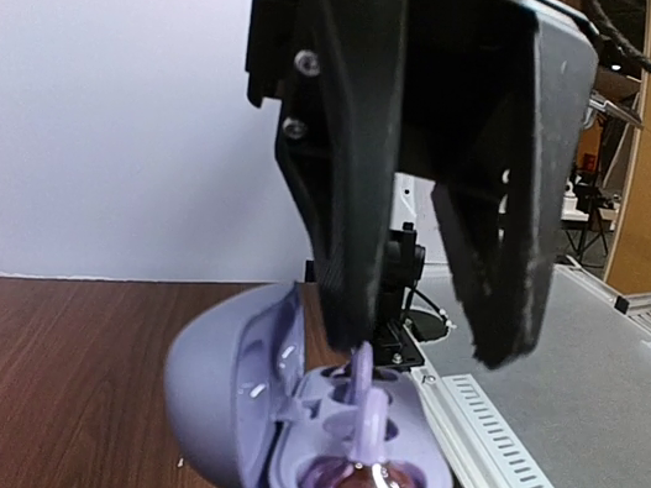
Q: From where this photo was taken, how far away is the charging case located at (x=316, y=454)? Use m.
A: around 0.063 metres
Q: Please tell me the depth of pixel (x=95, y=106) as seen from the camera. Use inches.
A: around 22.7 inches
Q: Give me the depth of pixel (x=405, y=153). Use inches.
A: around 5.0 inches
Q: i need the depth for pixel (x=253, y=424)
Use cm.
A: around 6.6 centimetres
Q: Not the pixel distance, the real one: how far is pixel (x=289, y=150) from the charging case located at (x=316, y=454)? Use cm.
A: around 7.6 centimetres
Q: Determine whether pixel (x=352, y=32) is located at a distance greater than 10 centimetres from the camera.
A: no
